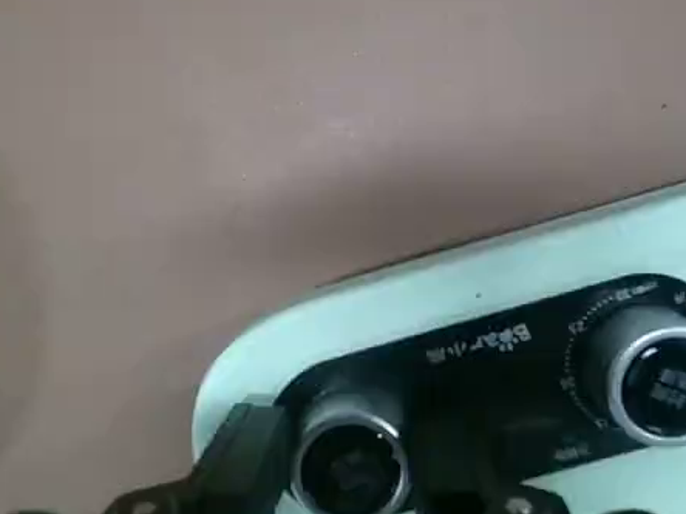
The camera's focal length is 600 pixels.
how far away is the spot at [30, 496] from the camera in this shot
It's roughly 248 millimetres from the lens.
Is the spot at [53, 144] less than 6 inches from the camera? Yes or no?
No
